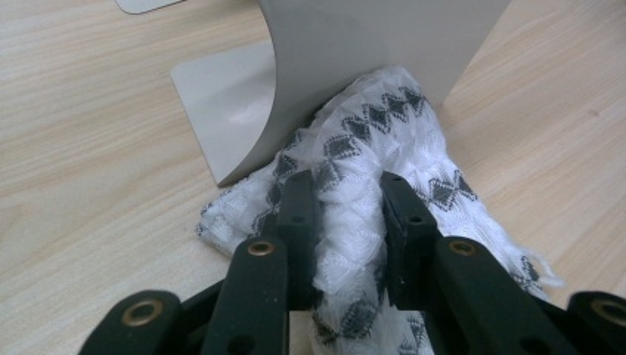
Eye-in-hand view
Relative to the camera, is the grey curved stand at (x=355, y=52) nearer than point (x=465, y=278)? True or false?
False

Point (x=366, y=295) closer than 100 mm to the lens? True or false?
True

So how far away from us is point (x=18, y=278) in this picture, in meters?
It's roughly 0.122 m from the lens.

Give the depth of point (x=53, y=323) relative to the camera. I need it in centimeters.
It's about 11.7 cm away.

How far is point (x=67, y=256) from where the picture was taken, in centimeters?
12.8 cm or so.

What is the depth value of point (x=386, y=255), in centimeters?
8.6 cm or so.

